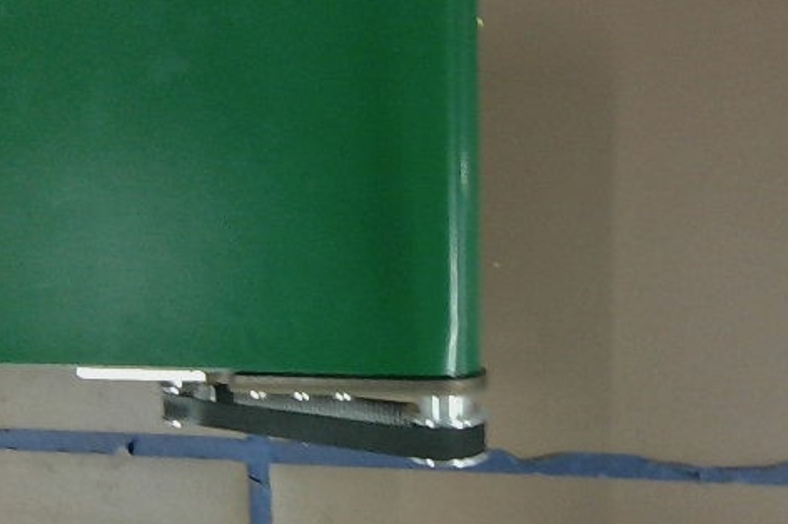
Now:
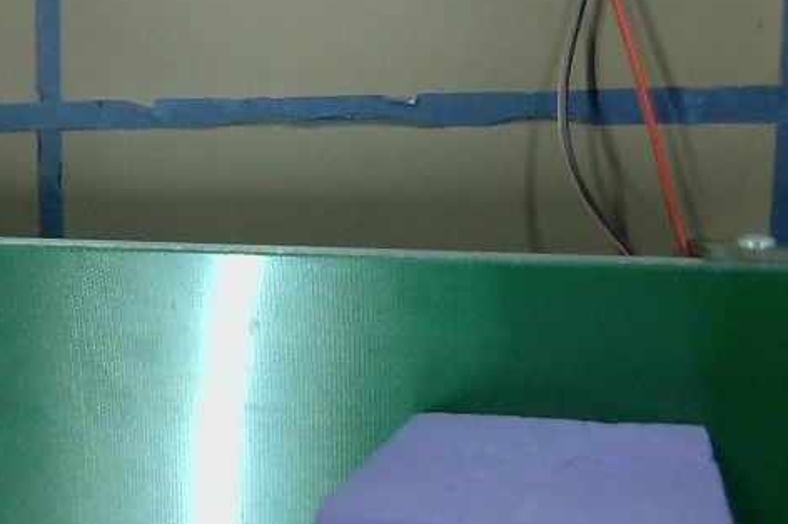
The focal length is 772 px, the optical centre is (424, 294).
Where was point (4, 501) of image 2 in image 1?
out of view
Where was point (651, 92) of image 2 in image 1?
out of view
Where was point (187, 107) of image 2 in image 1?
out of view
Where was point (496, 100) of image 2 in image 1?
out of view
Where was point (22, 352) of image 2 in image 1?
out of view
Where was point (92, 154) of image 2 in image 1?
out of view
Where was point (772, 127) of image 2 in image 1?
out of view
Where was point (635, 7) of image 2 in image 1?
out of view
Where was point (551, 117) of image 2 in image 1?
out of view
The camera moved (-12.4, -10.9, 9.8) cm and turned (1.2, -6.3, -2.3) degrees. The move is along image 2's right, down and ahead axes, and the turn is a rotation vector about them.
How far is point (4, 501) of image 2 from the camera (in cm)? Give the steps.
In image 1: out of view, so can't triangulate
Depth ≈ 19.7 cm
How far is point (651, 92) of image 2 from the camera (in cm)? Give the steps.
In image 1: out of view, so can't triangulate
Depth ≈ 21.7 cm
